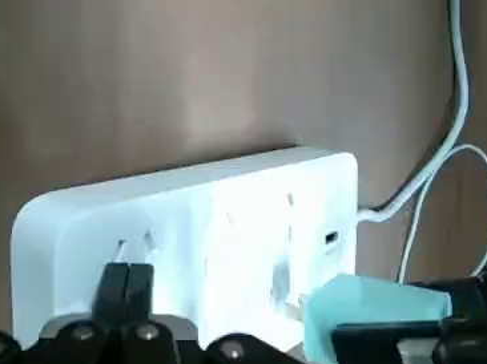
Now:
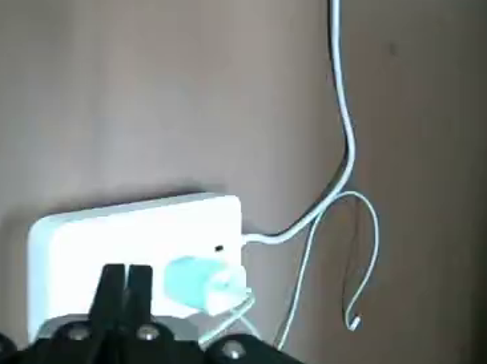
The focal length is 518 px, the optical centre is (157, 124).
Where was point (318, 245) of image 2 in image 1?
[422, 219]
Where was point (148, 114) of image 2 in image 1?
[220, 15]
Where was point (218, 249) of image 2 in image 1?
[331, 237]
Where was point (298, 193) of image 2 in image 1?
[405, 149]
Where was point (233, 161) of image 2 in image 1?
[333, 100]
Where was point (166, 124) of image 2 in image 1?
[247, 34]
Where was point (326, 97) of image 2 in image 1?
[439, 16]
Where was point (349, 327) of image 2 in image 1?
hidden
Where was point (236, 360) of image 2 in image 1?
on the gripper
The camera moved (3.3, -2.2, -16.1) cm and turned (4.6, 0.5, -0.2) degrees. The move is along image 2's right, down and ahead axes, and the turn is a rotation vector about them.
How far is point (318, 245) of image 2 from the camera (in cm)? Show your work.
In image 1: (422, 219)
Lens distortion: small
With the camera's turn undone = (422, 219) rotated by (-4.6, -0.5, 0.2) degrees = (421, 263)
Shift in x = 421 − 318 = 103 px
Pixels from centre = 421 − 157 = 264 px
Depth = (focal length × move right − pixels from centre × move ahead) / shift = (518 × 3.3 − 264 × (-16.1)) / 103 = (1709.4 − (-4250.4)) / 103 = 5959.8 / 103 = 57.9 cm
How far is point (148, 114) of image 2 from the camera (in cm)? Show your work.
In image 1: (220, 15)
Lens distortion: small
With the camera's turn undone = (220, 15) rotated by (-4.6, -0.5, 0.2) degrees = (215, 58)
Shift in x = 215 − 148 = 67 px
Pixels from centre = 215 − 157 = 58 px
Depth = (focal length × move right − pixels from centre × move ahead) / shift = (518 × 3.3 − 58 × (-16.1)) / 67 = (1709.4 − (-933.8)) / 67 = 2643.2 / 67 = 39.5 cm
